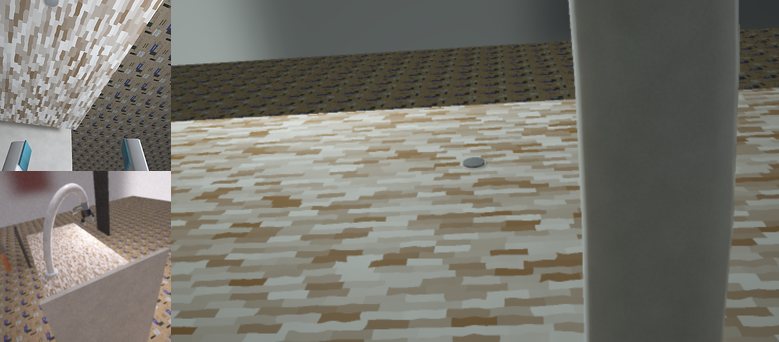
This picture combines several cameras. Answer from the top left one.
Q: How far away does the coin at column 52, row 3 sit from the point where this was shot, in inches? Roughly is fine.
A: 11 in
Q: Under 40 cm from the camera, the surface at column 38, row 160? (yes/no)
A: no
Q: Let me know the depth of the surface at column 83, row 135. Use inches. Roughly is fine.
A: 94 in
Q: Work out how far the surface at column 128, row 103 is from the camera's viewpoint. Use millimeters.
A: 1903 mm
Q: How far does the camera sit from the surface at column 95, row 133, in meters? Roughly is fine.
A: 2.37 m
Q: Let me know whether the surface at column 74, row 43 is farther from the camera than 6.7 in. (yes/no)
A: yes
